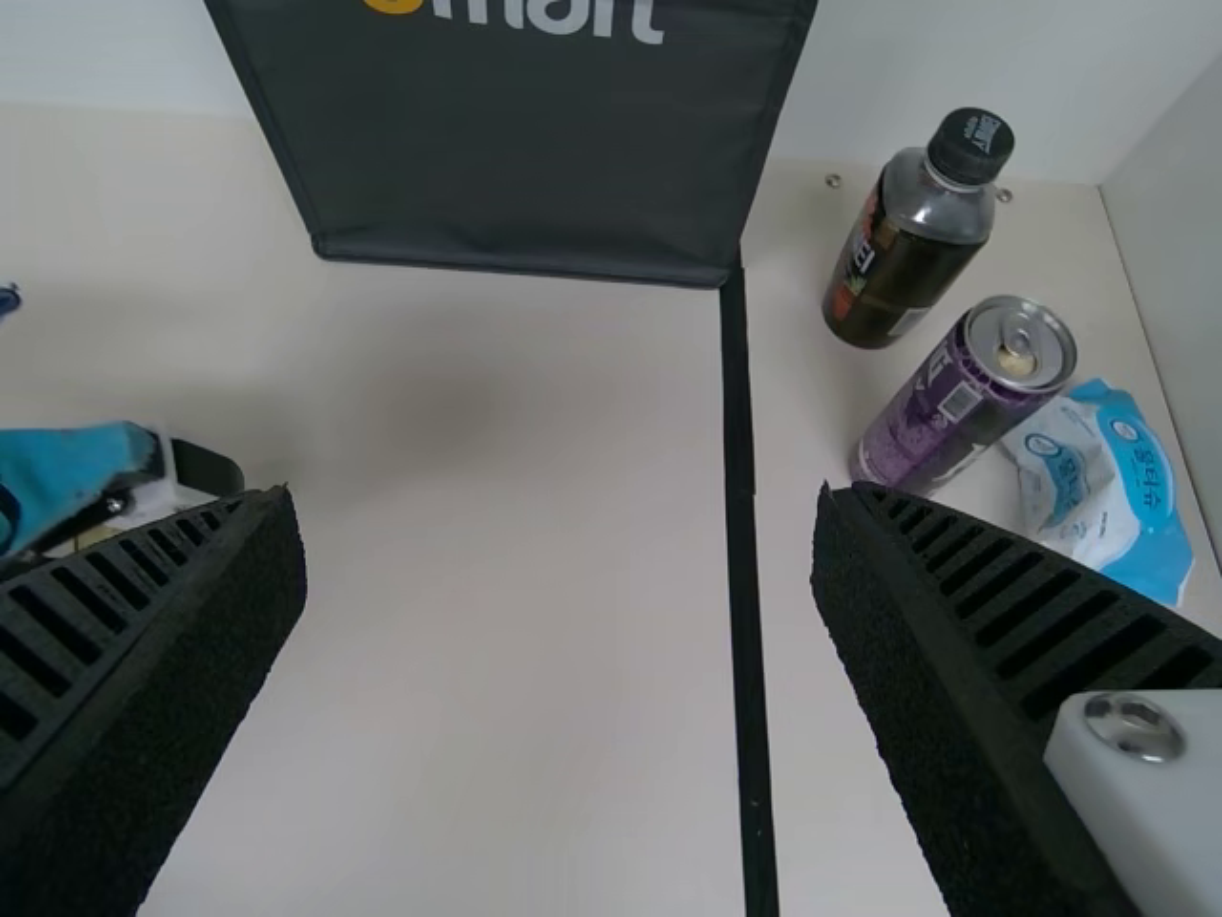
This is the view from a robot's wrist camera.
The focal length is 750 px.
Is it false that the blue-white packet at (1096, 482) sits left of the photo's centre?
(A) no
(B) yes
Answer: B
If something struck the bottle at (927, 214) on its right as seen in the photo, would the bottle at (927, 214) move toward the middle or the edge of the frame?
(A) the middle
(B) the edge
Answer: A
